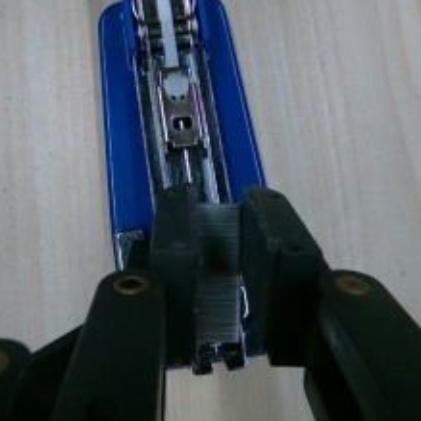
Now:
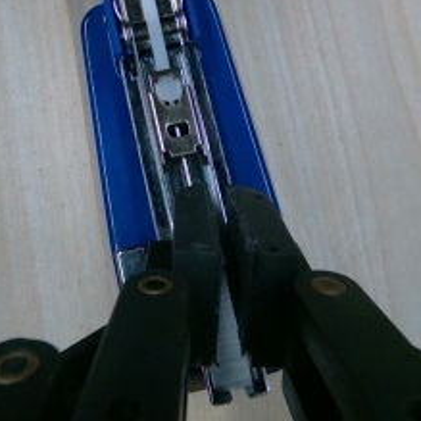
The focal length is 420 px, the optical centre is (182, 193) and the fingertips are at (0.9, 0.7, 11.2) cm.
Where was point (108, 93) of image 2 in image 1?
[120, 85]
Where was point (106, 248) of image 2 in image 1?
[107, 230]
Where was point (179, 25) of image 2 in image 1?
[190, 27]
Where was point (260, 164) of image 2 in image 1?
[256, 161]
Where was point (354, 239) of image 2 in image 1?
[340, 238]
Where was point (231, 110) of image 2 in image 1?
[232, 109]
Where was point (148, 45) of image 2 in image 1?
[161, 43]
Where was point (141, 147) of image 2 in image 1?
[146, 136]
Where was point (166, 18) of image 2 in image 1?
[179, 19]
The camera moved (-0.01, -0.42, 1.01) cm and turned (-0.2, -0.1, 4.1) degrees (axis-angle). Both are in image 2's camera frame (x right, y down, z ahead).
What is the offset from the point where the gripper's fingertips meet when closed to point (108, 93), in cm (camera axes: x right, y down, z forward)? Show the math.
In image 1: (120, 85)
Lens distortion: small
Corrected for the turn = (120, 85) rotated by (0.2, 0.1, -4.1) degrees = (113, 88)
Parallax in x = 113 − 108 = 5 px, too small to triangulate
Depth by eye ≈ 13.8 cm
Right of the camera = (x − centre x) × depth / focal length = (108 − 182) × 13.8 / 420 = -2.4 cm
Down from the camera = (y − centre y) × depth / focal length = (93 − 193) × 13.8 / 420 = -3.3 cm
From the fingertips = (right, down, depth) − fingertips = (-2.4, -3.3, 13.8) − (0.9, 0.7, 11.2) = (-3.3, -4.0, 2.6) cm
Is that point where the fingertips would close? no
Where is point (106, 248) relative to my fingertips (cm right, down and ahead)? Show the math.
In image 1: (107, 230)
Lens distortion: small
Corrected for the turn = (107, 230) rotated by (0.2, 0.1, -4.1) degrees = (111, 234)
Parallax in y = 234 − 248 = -14 px
Pixels from centre = 234 − 193 = 41 px
Depth = (focal length × move down − pixels from centre × move ahead) / parallax = (420 × (-0.42) − 41 × 1.01) / (-14) = (-176.4 − 41.41) / (-14) = -217.81 / (-14) = 15.6 cm
Right of the camera = (x − centre x) × depth / focal length = (106 − 182) × 15.6 / 420 = -2.8 cm
Down from the camera = (y − centre y) × depth / focal length = (248 − 193) × 15.6 / 420 = 2.0 cm
From the fingertips = (right, down, depth) − fingertips = (-2.8, 2.0, 15.6) − (0.9, 0.7, 11.2) = (-3.7, 1.3, 4.4) cm
Is that point where the fingertips would close? no
